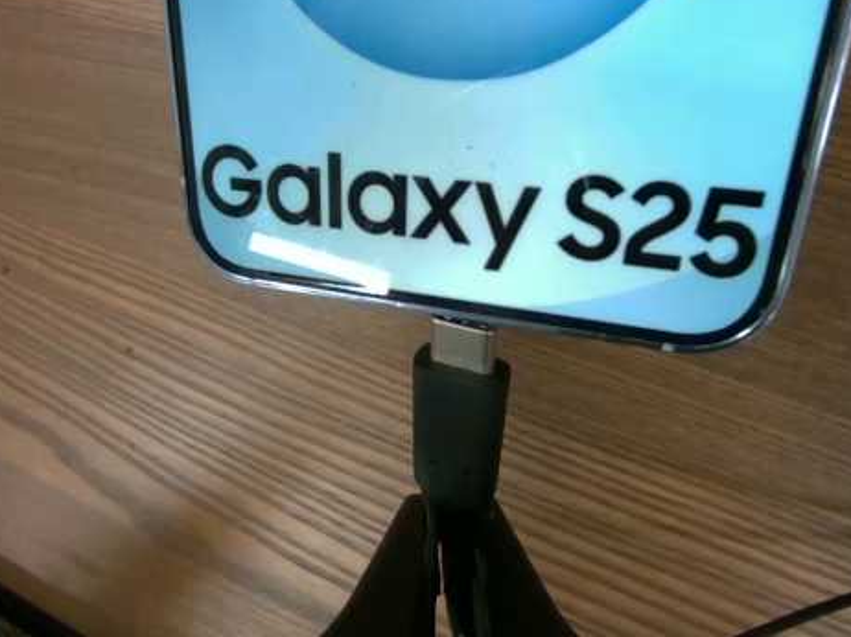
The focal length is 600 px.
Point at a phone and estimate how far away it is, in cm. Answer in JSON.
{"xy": [492, 148], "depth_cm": 6.4}
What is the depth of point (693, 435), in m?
0.239
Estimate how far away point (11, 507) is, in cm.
36.8
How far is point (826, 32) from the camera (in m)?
0.052
